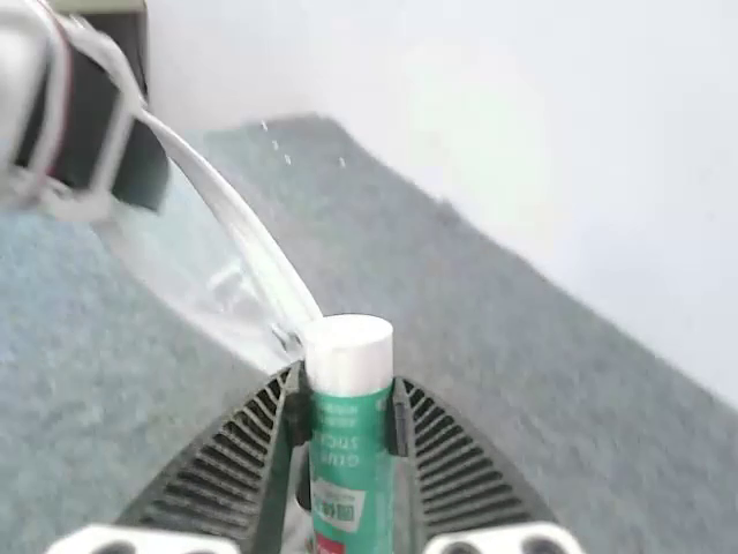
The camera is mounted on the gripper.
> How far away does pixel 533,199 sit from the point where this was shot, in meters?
0.557
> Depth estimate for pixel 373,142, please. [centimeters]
71.5
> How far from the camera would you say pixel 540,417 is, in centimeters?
41.3
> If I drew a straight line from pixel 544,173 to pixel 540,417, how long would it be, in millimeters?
254
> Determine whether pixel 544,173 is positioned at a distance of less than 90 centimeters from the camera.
Yes
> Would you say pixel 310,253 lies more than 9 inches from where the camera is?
Yes
